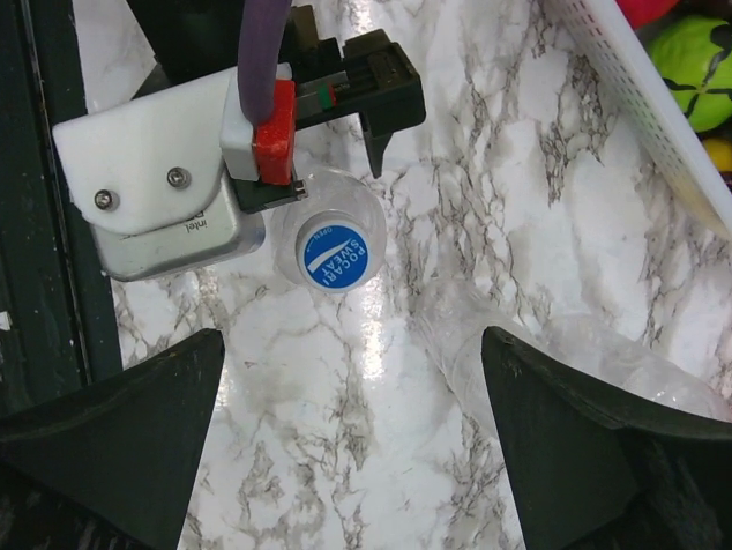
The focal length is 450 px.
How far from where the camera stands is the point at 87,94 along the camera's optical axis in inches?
13.38

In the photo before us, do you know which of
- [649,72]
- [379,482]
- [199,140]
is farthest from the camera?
[379,482]

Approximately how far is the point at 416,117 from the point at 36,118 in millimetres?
325

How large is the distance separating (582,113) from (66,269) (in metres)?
0.453

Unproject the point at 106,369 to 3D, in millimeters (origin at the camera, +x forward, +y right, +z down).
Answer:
(400, -230, 84)

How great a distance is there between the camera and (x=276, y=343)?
40.4 centimetres

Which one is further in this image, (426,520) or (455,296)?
(426,520)

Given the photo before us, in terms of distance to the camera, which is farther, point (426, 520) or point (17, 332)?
point (426, 520)

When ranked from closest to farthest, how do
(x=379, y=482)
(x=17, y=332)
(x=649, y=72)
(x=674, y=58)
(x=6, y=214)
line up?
(x=649, y=72) → (x=674, y=58) → (x=6, y=214) → (x=17, y=332) → (x=379, y=482)

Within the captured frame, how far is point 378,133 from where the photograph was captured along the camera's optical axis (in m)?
0.175

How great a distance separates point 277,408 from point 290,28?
1.082 feet

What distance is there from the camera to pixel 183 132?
11.5 cm

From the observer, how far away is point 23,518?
0.065m

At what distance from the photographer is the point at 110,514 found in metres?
0.085

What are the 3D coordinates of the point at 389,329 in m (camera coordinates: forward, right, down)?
(0.411, 0.021, 0.050)

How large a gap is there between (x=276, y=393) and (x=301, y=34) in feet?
1.042

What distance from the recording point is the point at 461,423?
0.444 meters

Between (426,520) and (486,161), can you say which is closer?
(486,161)

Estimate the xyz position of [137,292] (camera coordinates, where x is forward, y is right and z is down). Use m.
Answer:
(0.380, -0.192, 0.015)

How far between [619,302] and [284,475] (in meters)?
0.363

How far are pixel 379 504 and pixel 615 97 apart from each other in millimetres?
435

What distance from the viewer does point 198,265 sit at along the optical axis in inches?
5.03

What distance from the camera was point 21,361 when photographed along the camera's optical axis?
0.385 meters
